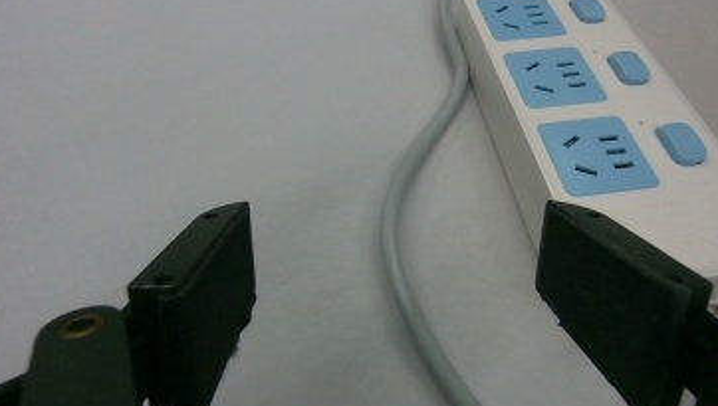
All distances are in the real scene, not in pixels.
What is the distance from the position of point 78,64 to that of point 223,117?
0.096m

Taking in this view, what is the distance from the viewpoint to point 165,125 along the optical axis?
0.209m

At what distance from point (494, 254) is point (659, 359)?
10.1 cm

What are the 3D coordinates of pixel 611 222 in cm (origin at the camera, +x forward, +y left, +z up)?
(8.5, -5.0, -0.4)

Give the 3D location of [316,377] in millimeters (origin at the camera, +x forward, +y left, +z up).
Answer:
(145, 14, -59)

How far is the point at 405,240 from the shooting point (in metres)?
0.173

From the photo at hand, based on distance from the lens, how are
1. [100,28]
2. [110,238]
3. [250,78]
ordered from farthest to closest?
[100,28]
[250,78]
[110,238]

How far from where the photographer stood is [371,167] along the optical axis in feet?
0.631

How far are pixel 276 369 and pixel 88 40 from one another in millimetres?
219

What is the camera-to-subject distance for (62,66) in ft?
0.766

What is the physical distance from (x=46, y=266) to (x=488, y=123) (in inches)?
7.71

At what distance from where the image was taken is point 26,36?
24.8 centimetres

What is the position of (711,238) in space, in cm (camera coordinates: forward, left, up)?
(14.0, -11.7, -1.2)

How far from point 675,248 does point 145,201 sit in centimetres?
20.1

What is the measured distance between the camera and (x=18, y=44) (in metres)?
0.244

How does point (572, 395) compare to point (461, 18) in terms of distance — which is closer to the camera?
point (572, 395)

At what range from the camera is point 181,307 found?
2.62 inches

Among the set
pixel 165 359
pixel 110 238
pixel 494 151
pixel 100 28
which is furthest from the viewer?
pixel 100 28

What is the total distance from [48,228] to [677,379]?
0.695 feet

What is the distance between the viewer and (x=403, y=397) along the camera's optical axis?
0.465 feet

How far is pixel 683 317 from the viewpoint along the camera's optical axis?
2.56 inches

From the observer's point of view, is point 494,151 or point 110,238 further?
point 494,151

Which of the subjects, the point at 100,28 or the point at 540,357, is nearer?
the point at 540,357
